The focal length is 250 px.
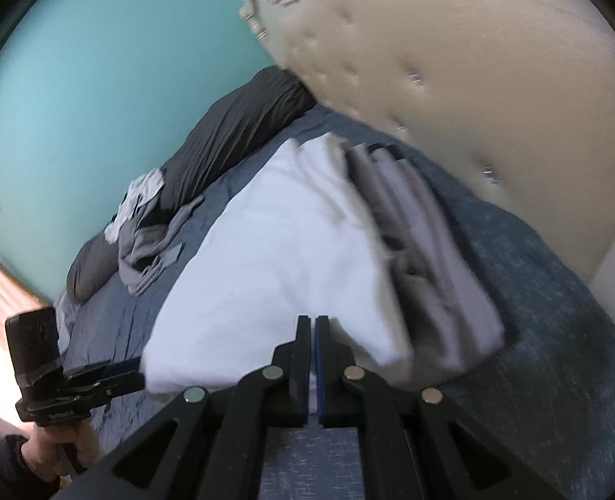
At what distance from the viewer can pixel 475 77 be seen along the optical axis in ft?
0.384

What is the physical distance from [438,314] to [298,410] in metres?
0.086

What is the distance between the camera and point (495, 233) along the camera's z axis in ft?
0.567

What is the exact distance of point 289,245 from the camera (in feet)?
0.501

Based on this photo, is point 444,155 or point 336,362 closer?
point 336,362

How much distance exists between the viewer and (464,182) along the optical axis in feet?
0.783

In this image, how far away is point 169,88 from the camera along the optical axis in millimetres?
774

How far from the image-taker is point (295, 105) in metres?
0.711

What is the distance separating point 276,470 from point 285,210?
23.6 centimetres

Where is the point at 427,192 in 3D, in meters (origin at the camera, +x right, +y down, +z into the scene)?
(0.108, -0.053, 0.203)

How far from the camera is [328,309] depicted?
113 mm

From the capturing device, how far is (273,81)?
27.40 inches

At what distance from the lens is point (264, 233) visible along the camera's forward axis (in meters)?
0.173

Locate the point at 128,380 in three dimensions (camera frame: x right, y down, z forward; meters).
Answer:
(-0.177, 0.126, 0.171)

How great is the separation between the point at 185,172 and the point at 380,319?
2.972 feet

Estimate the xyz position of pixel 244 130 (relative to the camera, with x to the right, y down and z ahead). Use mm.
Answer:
(-212, -403, 750)

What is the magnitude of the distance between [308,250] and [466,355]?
0.349 feet

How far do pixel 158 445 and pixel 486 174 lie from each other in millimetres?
290

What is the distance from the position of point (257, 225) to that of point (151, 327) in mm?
516

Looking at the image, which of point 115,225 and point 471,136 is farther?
point 115,225

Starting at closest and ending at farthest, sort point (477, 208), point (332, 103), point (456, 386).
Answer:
point (456, 386) → point (477, 208) → point (332, 103)

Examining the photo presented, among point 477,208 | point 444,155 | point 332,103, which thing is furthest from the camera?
point 332,103

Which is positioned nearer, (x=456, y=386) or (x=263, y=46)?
(x=456, y=386)
